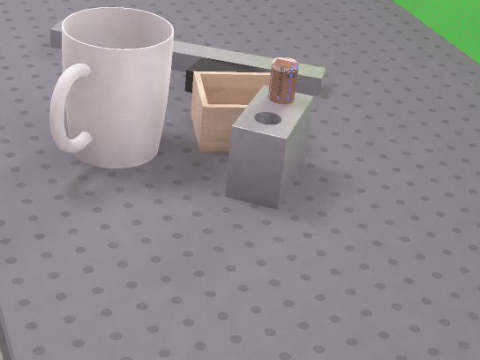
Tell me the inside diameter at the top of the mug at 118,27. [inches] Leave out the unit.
3.2

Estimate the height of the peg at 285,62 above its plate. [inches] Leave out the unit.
1.2

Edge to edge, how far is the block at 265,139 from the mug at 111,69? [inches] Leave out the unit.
2.6

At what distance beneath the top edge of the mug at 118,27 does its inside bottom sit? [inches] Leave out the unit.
3.9

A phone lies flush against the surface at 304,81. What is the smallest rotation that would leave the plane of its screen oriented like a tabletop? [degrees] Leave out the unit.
90

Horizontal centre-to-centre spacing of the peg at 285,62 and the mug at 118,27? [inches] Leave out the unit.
5.1

